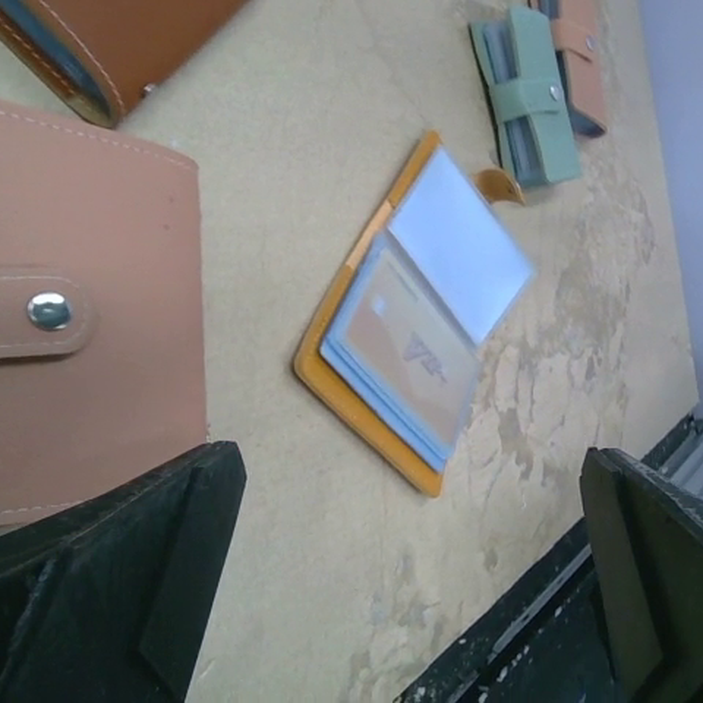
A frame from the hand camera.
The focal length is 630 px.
with the green wallet near x=513, y=44 as reference, is the pink wallet near x=38, y=330 up or down in the image Answer: down
Does the card holder near x=573, y=59 lie more than 40 in away from the gripper's fingertips in a direct line? Answer: No.
For the green wallet near x=513, y=44, the stationary target, which direction must the pink wallet near x=38, y=330 be moved horizontally in the image? Answer: right
